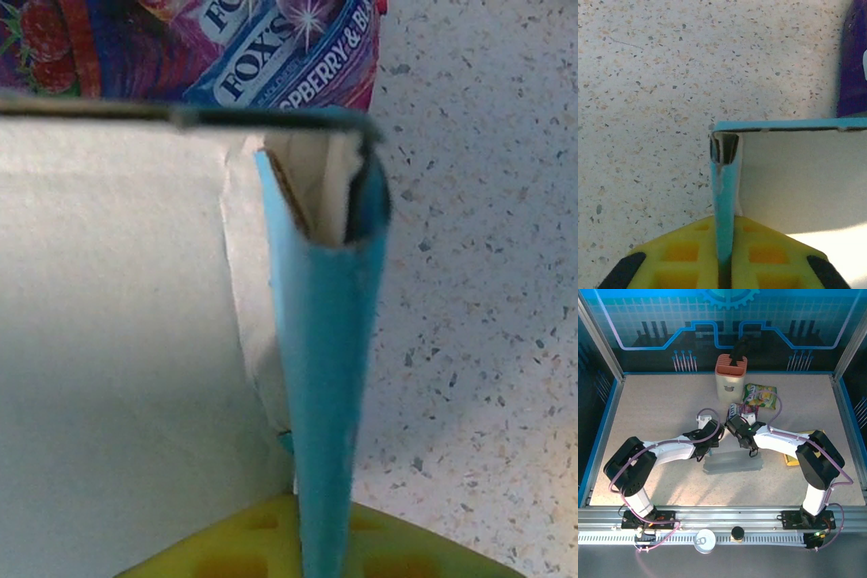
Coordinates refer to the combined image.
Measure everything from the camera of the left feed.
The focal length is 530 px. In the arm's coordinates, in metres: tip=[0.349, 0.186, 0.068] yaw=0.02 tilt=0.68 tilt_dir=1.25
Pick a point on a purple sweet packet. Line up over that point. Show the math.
Purple sweet packet: pixel (174, 48)
Where the gripper would land: (264, 491)
Gap right in the picture ~ -0.028 m
Gap up in the picture ~ 0.110 m
Picture right, in the arm's axes = (cos(yaw), sin(yaw)) = (cos(0.02), sin(0.02)) = (1.000, 0.020)
Picture up, in the arm's axes = (-sin(yaw), cos(yaw)) = (-0.020, 1.000)
Move = gap right * picture right + gap up * picture up = -0.028 * (1.000, 0.020) + 0.110 * (-0.020, 1.000) = (-0.030, 0.109) m
Target = tip + move = (0.349, 0.186) + (-0.030, 0.109) = (0.319, 0.295) m
Length of the move = sqrt((-0.030)**2 + 0.109**2) = 0.113 m
Lined up before the move (within 0.02 m)? 0.113 >= 0.02, so no
